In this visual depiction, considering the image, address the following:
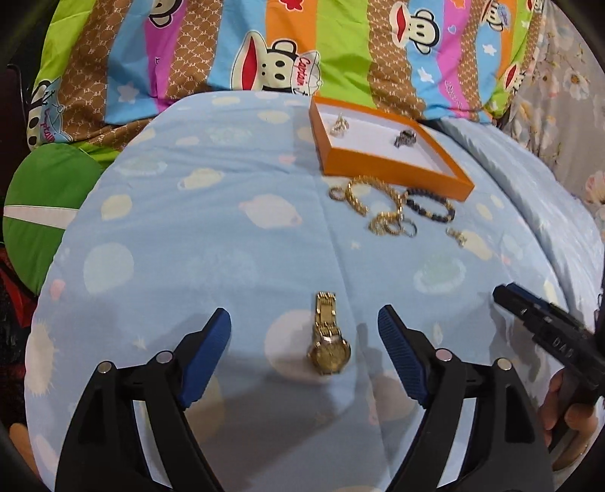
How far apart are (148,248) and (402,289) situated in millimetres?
194

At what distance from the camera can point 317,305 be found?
0.143m

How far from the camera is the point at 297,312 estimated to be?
14.0 cm

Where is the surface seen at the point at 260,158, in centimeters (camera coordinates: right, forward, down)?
(-4.4, 23.5, -9.3)

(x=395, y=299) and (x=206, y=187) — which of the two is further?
(x=206, y=187)

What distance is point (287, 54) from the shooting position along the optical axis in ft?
1.349

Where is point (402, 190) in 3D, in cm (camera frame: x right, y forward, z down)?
(11.3, 24.2, -6.3)

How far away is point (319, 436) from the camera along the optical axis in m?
0.094

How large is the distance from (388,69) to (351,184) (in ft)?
1.657

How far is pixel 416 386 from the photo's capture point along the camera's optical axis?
0.064 m

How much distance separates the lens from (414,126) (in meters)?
0.368

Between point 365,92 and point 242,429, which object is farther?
point 365,92

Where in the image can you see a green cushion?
[45, 204]

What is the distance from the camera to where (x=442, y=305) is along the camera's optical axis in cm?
15.8

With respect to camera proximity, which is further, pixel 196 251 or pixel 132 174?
pixel 132 174

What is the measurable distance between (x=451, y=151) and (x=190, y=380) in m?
0.544

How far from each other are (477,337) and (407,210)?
14.3 cm

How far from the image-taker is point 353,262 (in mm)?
171
